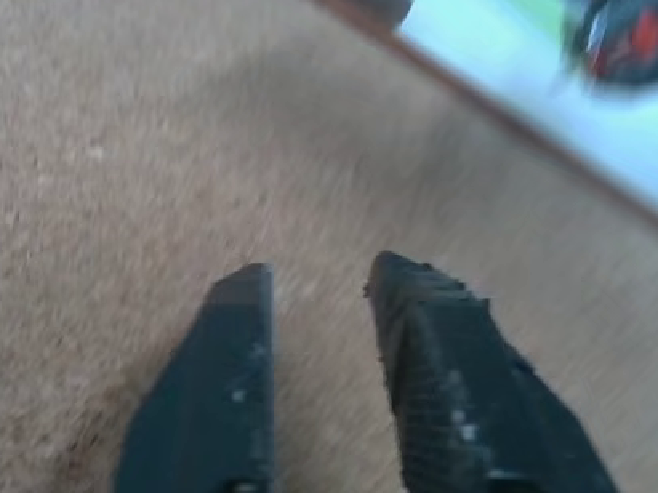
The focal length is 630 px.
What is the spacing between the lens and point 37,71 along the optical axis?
0.16 metres

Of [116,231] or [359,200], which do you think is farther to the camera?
[359,200]

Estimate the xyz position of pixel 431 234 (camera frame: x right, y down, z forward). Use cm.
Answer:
(2.9, -0.3, 18.6)

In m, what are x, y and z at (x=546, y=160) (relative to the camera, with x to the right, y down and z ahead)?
(0.088, -0.035, 0.262)

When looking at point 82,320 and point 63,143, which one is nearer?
point 82,320

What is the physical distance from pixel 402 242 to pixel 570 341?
54 mm

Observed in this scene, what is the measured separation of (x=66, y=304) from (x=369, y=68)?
17.2cm

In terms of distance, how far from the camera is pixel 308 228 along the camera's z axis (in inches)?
6.38

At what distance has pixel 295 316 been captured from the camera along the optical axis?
0.14 metres

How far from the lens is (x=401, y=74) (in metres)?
0.26

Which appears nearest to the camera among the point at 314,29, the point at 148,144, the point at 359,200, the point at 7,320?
the point at 7,320

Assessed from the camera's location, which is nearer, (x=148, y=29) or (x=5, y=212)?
(x=5, y=212)

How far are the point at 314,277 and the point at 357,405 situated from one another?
3.4 cm

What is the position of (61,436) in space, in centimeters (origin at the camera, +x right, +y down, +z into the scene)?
(-4.3, 3.0, 9.7)

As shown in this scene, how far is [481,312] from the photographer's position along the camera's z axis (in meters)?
0.08

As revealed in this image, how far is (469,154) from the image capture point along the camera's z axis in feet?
0.77

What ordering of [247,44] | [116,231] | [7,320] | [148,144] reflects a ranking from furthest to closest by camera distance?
[247,44] → [148,144] → [116,231] → [7,320]

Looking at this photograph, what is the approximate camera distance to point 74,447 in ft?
0.32

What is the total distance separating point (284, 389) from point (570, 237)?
0.459ft

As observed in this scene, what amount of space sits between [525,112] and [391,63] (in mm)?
90

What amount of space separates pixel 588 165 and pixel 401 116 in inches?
3.79

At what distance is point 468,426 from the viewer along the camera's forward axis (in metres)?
0.07

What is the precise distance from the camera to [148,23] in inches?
7.78
